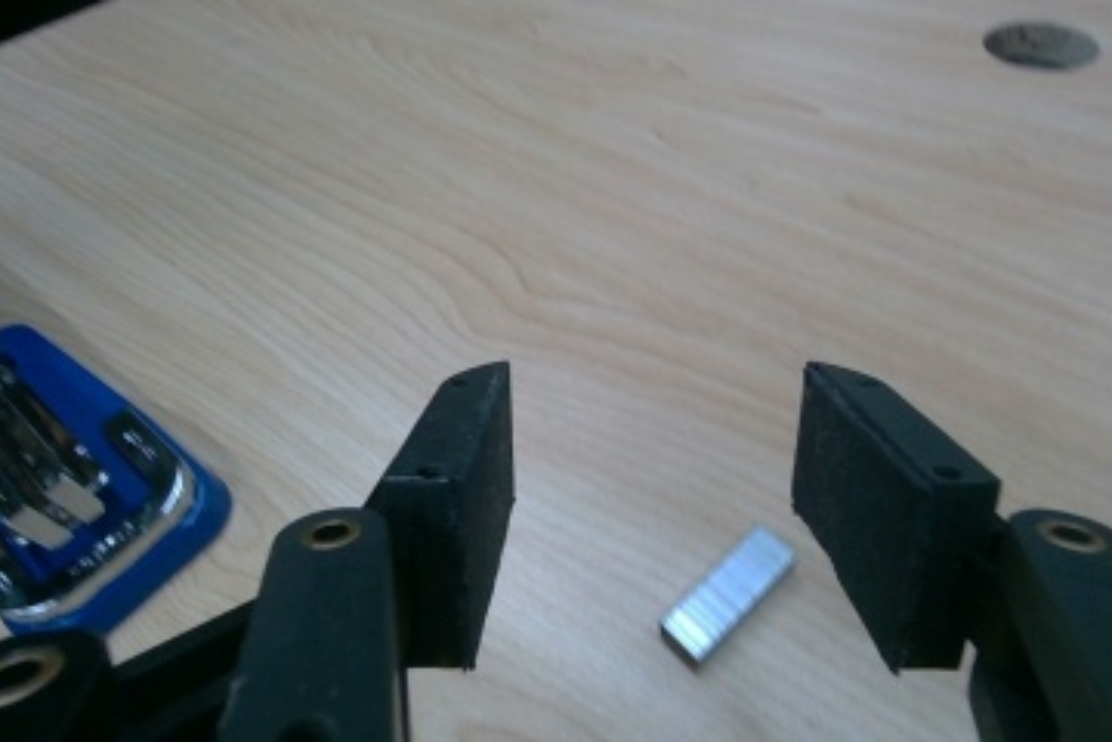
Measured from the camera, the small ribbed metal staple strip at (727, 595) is 158 mm away.
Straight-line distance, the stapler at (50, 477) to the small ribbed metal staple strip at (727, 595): 172 mm.
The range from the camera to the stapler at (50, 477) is 170 mm.
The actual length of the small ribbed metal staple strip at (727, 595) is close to 36 mm.
